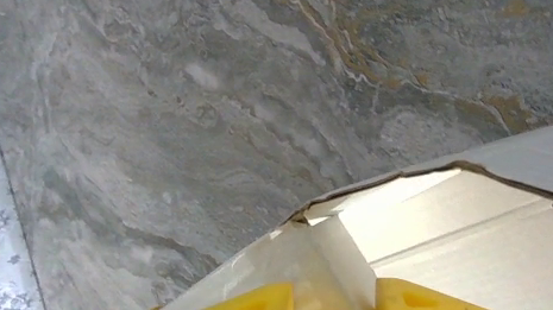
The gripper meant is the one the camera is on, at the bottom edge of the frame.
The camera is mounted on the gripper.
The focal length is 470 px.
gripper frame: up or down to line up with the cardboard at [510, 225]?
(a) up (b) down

(b) down

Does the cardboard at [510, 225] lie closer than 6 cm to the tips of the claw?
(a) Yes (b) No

(b) No

